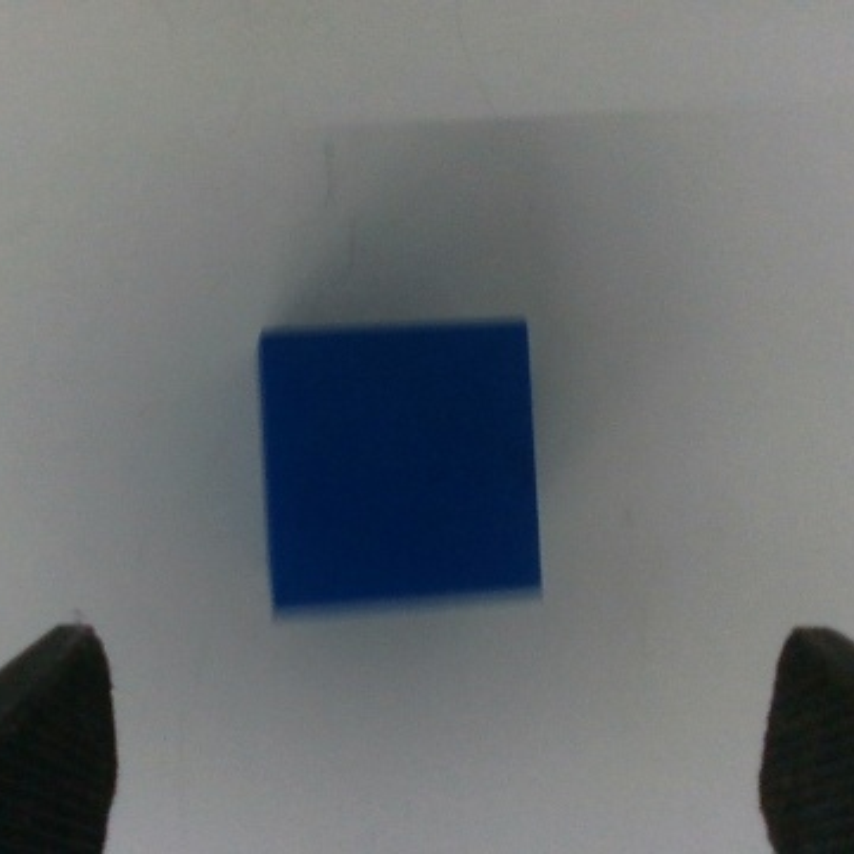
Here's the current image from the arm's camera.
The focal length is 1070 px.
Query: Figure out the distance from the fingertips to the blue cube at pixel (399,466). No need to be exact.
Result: Close to 4 in.
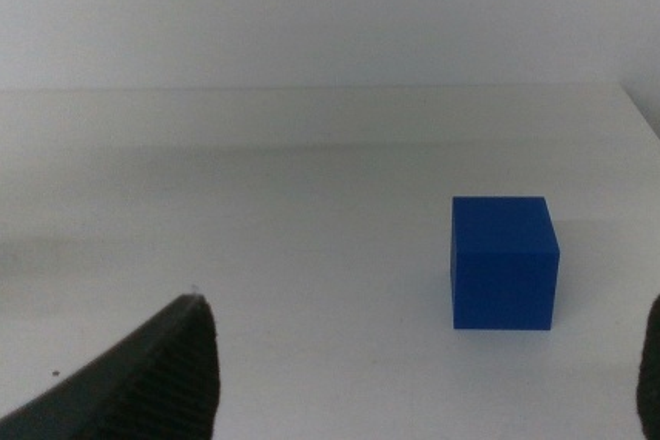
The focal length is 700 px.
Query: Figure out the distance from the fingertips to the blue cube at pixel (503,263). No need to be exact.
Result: Close to 9 in.
